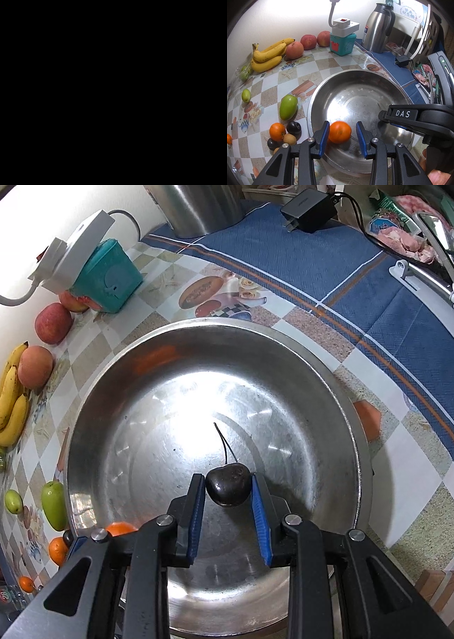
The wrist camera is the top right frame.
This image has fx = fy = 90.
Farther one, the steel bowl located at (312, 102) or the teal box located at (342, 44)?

the teal box

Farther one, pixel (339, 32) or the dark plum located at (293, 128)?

pixel (339, 32)

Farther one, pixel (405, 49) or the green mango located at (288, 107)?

pixel (405, 49)

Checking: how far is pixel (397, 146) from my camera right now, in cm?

6.2 centimeters

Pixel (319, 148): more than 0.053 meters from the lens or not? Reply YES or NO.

YES

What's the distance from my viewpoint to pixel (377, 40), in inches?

12.4 inches

